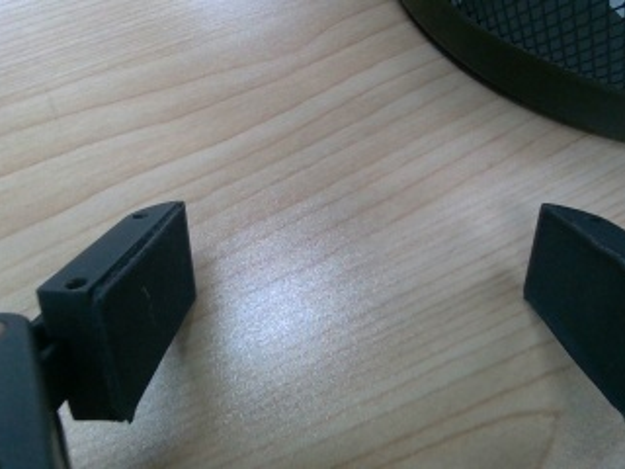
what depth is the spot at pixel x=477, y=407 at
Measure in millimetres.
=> Around 94 mm
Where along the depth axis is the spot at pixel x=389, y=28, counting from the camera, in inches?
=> Around 5.8 in
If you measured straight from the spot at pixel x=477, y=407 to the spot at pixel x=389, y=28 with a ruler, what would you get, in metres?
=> Around 0.124 m
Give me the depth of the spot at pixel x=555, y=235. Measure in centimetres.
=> Around 8.4 cm
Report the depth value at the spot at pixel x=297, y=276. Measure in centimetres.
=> Around 11.0 cm
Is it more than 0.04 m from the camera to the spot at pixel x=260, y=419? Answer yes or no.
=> Yes
